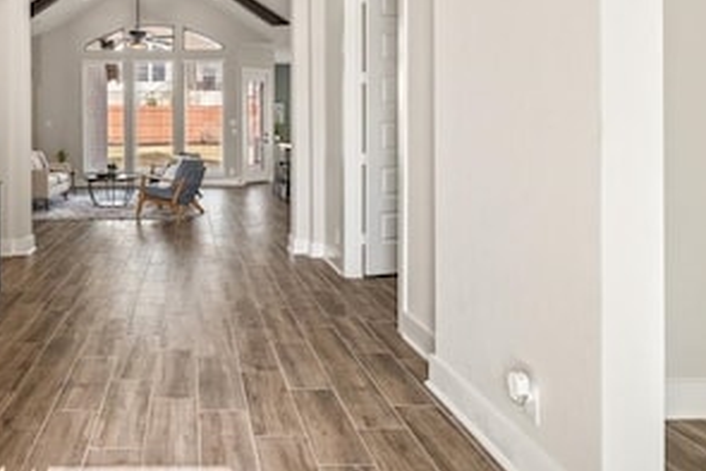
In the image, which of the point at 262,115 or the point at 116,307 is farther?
the point at 262,115

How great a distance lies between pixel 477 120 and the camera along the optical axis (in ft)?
8.54

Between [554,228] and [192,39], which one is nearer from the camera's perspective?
[554,228]

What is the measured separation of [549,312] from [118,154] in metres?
11.4

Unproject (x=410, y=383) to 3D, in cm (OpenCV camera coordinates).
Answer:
(21, 63, 314)

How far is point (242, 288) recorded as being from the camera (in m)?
4.71

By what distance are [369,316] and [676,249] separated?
1719 mm

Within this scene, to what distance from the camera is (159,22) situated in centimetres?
1190

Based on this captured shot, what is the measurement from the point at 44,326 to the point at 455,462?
2.36 metres

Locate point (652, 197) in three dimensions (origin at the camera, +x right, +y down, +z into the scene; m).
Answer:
(0.73, -0.12, 1.91)

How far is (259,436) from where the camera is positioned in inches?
98.6

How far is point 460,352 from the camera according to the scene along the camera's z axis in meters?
2.83

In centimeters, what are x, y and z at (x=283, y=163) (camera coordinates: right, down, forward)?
(-126, -127, 1155)

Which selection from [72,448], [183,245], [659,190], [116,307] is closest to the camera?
[659,190]

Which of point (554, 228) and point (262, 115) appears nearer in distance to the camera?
point (554, 228)

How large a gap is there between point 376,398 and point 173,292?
2.02 meters

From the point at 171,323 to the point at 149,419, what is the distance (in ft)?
4.16

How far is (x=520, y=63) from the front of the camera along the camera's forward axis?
2.25 meters

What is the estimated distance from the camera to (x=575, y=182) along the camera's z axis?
6.57 ft

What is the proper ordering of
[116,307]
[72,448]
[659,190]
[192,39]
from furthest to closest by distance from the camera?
1. [192,39]
2. [116,307]
3. [72,448]
4. [659,190]

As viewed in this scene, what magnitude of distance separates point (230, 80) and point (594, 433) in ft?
38.0

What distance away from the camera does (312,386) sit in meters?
3.01

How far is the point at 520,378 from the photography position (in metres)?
2.33
